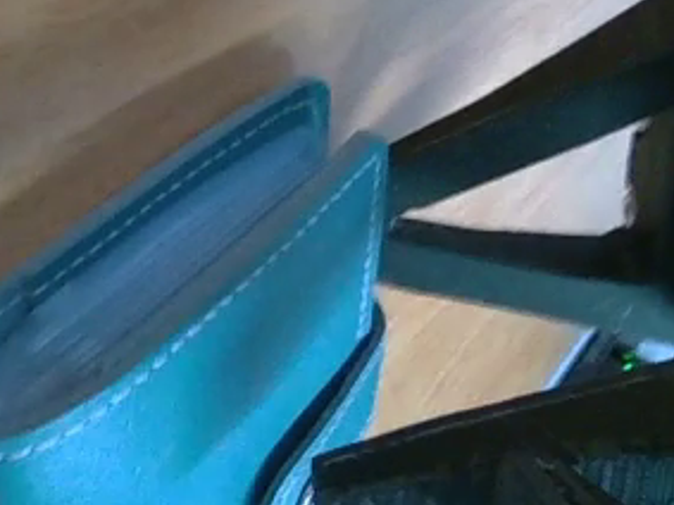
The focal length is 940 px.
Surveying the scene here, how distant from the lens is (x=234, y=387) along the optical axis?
4.72 inches

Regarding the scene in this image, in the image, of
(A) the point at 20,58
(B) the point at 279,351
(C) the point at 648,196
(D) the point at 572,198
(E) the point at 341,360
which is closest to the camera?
(A) the point at 20,58

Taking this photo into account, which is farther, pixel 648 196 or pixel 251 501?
pixel 648 196

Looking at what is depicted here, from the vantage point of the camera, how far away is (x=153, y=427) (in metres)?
0.107

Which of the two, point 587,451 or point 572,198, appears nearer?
point 587,451

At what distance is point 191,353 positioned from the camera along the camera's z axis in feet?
0.353

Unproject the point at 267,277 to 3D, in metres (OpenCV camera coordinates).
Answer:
(-0.009, 0.003, 0.117)

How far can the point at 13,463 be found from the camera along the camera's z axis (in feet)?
0.296

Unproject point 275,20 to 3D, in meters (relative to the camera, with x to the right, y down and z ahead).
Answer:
(-0.009, -0.034, 0.133)

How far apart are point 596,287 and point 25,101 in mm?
115

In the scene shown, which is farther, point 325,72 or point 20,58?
point 325,72

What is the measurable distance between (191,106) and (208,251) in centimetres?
2.0

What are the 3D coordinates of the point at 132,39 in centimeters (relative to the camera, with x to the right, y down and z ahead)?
(-2.4, -2.5, 10.7)

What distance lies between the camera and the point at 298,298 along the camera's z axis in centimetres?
12.7

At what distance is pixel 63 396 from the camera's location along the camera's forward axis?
0.096 metres

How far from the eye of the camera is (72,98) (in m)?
0.101

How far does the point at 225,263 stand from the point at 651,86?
79 millimetres

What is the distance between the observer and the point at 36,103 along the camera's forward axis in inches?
3.80

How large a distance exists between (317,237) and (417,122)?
0.256 ft

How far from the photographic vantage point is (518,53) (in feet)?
0.781

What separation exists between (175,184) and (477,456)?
0.048 m

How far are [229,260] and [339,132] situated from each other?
2.23 inches

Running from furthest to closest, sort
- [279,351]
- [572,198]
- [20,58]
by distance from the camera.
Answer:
[572,198] → [279,351] → [20,58]
